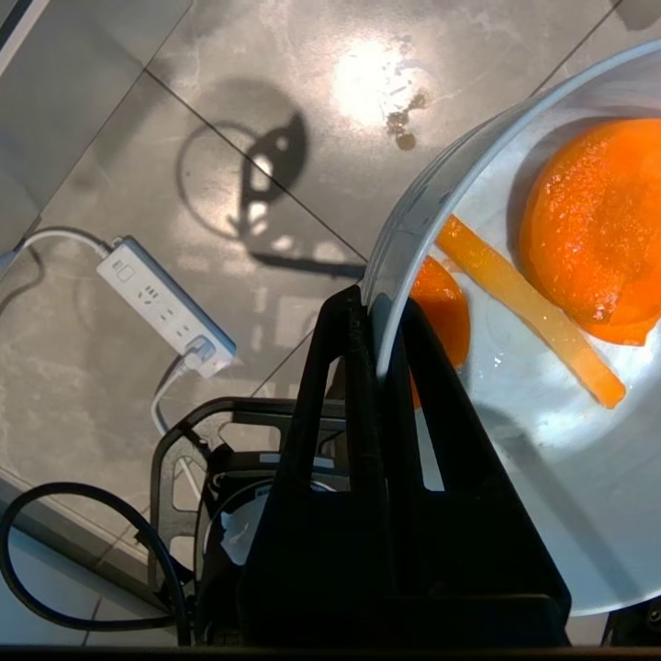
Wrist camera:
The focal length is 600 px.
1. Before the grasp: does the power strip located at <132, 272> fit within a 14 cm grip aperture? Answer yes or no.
yes
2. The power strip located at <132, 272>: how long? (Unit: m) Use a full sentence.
The estimate for the length of the power strip located at <132, 272> is 0.208 m.
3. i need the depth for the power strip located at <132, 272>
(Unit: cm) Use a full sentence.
From where the picture was taken, the power strip located at <132, 272> is about 77.3 cm away.
